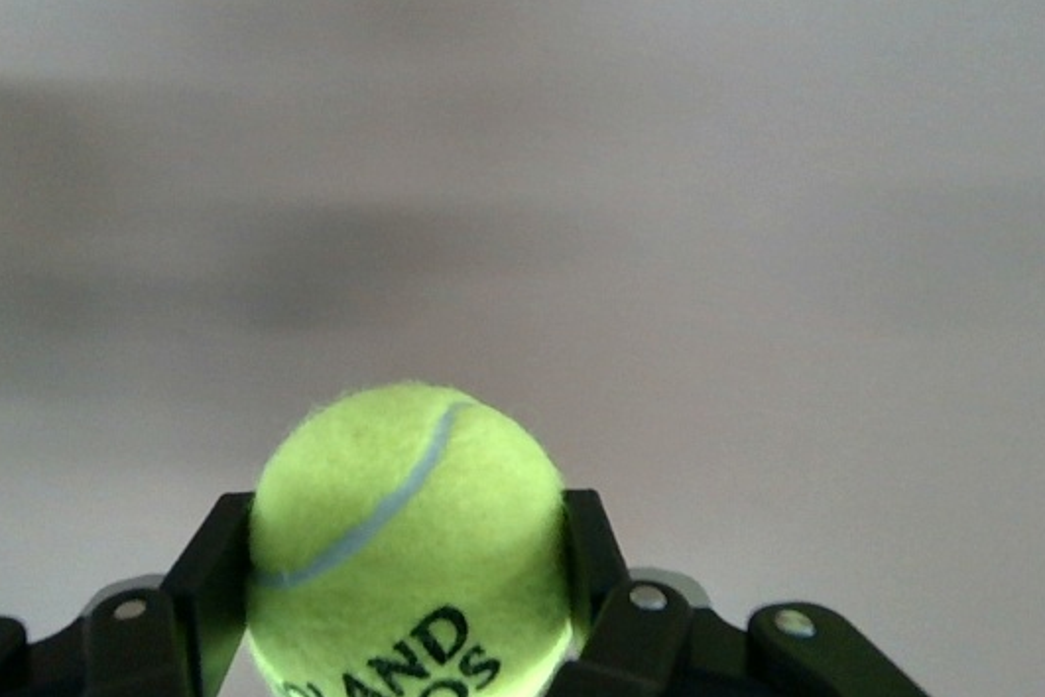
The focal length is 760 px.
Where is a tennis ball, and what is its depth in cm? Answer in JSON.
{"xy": [408, 583], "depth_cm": 11.8}
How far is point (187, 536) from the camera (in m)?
0.466
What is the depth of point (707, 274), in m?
0.356
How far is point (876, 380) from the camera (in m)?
0.365
